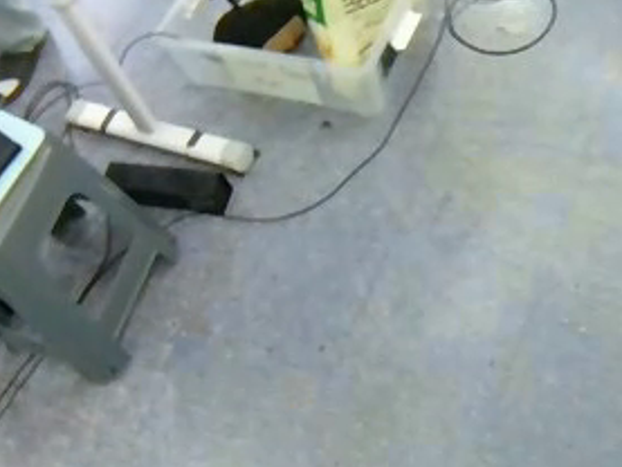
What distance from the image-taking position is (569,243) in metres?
1.467

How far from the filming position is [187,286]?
5.579ft

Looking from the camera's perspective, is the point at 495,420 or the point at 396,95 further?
the point at 396,95

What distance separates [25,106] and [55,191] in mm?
912

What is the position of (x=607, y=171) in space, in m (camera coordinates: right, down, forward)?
(0.573, -0.128, 1.514)

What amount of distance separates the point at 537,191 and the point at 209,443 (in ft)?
2.610

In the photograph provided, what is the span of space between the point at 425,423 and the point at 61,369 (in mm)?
817

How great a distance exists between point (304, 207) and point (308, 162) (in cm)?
11.1

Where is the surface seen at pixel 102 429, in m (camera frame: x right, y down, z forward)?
(-0.437, 0.390, 1.607)

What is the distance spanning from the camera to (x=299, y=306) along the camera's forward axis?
1585 millimetres

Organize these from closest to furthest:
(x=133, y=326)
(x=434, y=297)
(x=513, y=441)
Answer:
(x=513, y=441) → (x=434, y=297) → (x=133, y=326)

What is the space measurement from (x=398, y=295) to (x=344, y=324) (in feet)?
0.381

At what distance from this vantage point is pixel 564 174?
5.055 feet

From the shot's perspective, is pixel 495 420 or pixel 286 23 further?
pixel 286 23

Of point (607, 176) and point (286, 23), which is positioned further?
point (286, 23)

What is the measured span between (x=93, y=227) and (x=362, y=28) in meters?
0.737

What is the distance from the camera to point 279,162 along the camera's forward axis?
1777 mm

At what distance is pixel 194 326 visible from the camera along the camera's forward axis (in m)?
1.647

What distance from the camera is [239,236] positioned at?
1.717m

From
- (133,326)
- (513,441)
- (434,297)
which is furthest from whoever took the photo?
(133,326)

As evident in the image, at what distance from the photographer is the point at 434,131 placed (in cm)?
168.2

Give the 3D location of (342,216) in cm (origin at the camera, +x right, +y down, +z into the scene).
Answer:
(6.2, -3.4, 165.2)

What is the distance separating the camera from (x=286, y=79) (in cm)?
179.8
